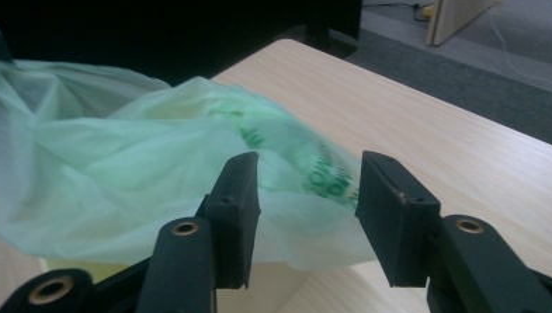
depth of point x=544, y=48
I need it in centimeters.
143.2 centimeters.
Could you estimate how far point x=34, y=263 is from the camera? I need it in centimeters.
35.0 centimeters.
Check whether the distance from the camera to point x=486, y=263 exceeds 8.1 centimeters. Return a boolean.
False
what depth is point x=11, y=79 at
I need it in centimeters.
19.6 centimeters.
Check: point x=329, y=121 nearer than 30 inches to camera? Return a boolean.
True
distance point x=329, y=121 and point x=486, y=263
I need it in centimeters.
36.9 centimeters.
